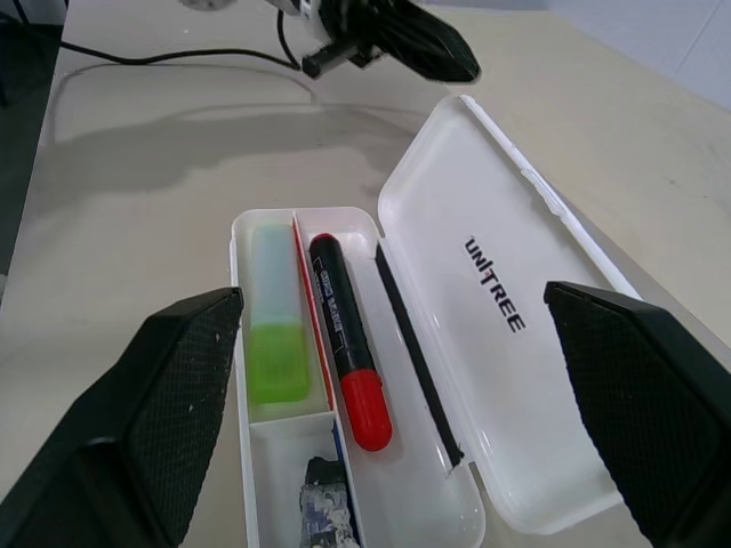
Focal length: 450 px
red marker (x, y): (348, 345)
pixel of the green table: Green table not found
